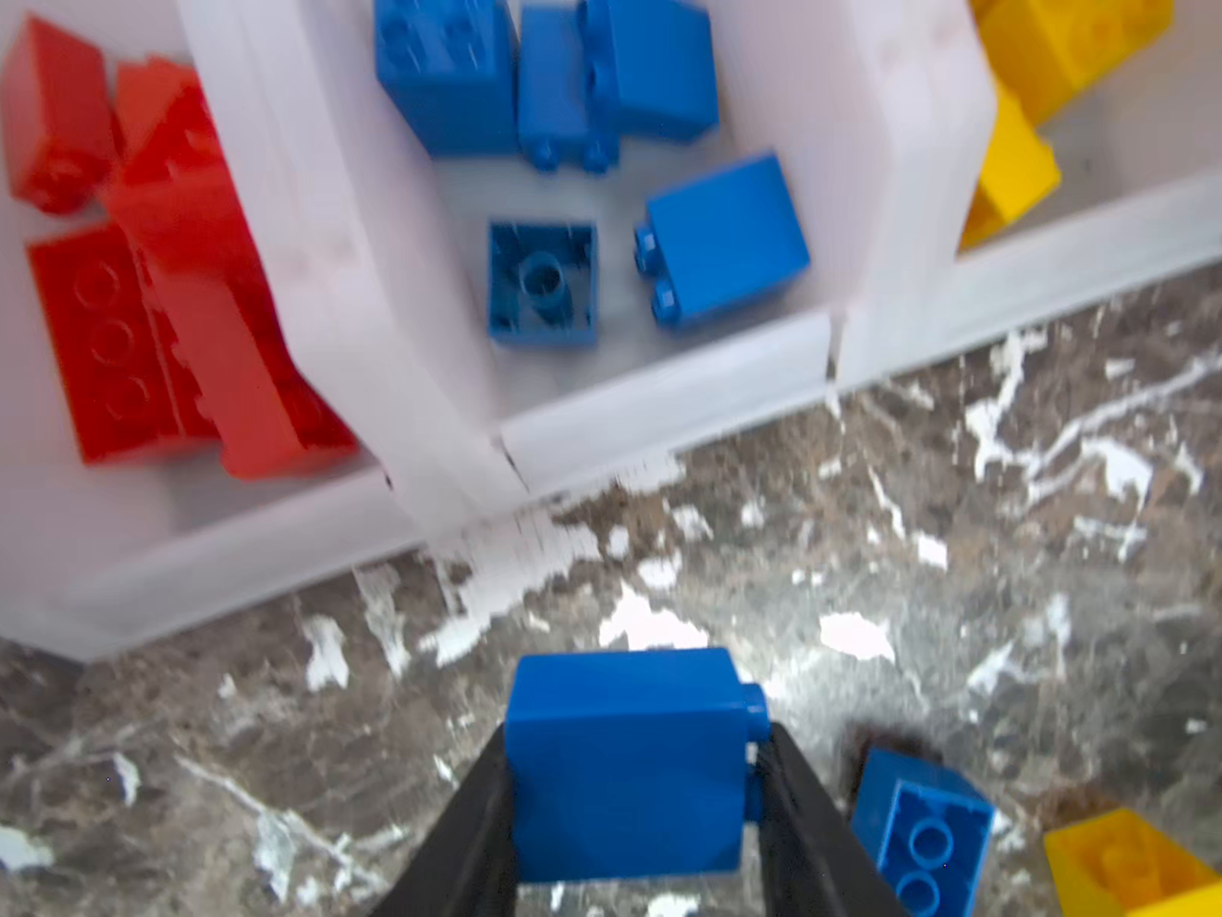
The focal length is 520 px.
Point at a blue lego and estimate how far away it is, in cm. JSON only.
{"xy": [628, 730], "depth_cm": 8.0}
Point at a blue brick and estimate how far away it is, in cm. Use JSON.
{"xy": [445, 43], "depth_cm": 13.1}
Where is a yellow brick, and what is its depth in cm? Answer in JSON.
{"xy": [1123, 870], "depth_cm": 16.2}
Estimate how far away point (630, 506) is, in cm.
17.8
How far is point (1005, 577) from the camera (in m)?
0.179
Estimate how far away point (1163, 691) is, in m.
0.180
